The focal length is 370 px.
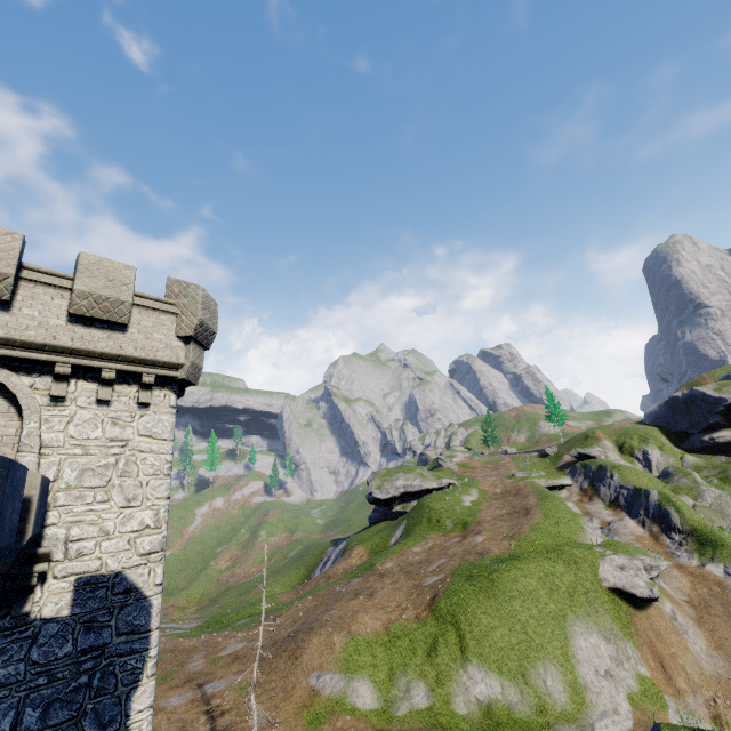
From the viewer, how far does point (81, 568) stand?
902cm

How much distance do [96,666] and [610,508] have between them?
4685cm

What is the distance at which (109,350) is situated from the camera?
1028cm

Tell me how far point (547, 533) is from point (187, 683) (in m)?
28.7

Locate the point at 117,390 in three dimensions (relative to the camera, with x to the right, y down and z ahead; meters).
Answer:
(-7.21, 0.71, 10.60)

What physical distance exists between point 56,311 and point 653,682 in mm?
33503

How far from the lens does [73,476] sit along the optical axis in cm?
940

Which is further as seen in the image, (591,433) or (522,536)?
(591,433)

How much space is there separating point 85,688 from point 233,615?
33.4m

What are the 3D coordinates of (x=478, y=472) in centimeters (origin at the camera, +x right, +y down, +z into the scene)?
(1795, 1704, 5831)

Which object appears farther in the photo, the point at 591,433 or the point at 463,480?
the point at 591,433

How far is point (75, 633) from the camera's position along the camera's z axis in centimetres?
862

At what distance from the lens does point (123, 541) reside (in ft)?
31.9

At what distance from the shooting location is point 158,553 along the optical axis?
33.5 feet

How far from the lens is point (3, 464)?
5.16m

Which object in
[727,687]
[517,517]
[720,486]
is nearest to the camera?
[727,687]

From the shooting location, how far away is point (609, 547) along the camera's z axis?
86.4ft

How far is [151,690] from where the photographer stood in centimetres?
932

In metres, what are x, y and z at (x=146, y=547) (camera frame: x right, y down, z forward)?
(-6.00, 5.00, 10.02)

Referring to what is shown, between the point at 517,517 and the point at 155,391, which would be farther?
the point at 517,517

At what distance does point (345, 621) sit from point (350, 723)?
592 cm

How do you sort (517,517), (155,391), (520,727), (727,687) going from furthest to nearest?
(517,517) → (727,687) → (520,727) → (155,391)

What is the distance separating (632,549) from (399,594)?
17.0 metres
